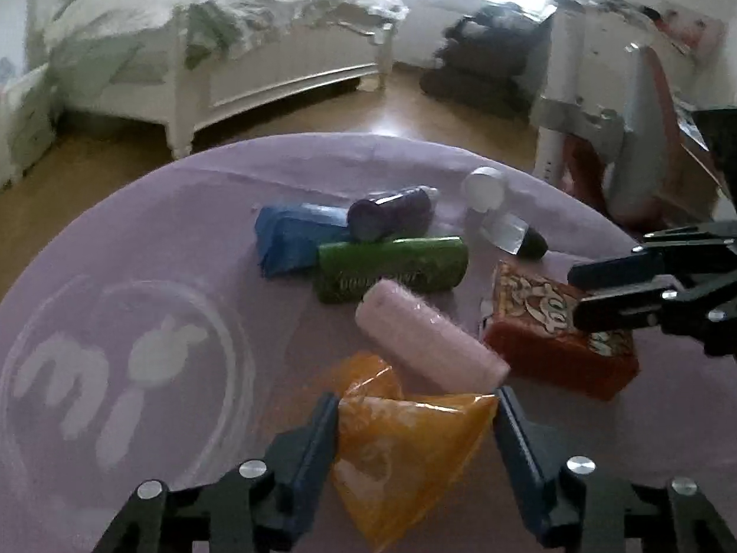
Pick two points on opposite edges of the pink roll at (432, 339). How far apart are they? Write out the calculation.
True size ≈ 2.7 cm
Edges: (412, 368), (447, 319)
Size in pixels = √((447 - 412)² + (368 - 319)²) = 60 px
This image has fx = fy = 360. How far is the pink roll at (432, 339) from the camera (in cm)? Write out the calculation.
Depth = focal length × true size / size in pixels = 360 × 2.7 / 60 = 16.2 cm
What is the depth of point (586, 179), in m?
0.673
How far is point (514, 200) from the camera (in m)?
0.307
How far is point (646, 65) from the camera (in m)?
0.464
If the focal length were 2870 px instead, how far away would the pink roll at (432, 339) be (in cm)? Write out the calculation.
Depth = focal length × true size / size in pixels = 2870 × 2.7 / 60 = 129.2 cm
